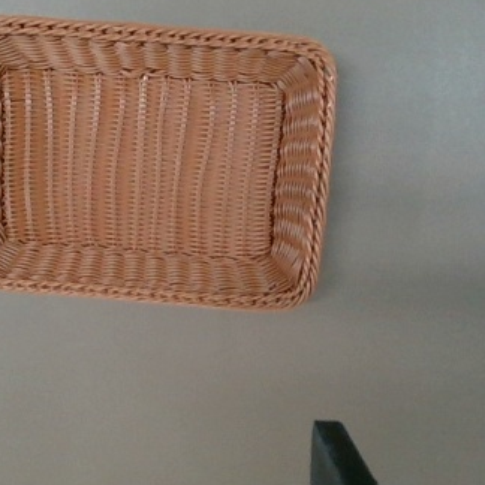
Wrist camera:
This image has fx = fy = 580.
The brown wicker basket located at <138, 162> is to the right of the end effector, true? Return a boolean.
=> false
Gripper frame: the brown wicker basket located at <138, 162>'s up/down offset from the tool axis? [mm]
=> up 95 mm
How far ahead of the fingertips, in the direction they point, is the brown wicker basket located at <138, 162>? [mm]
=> about 423 mm
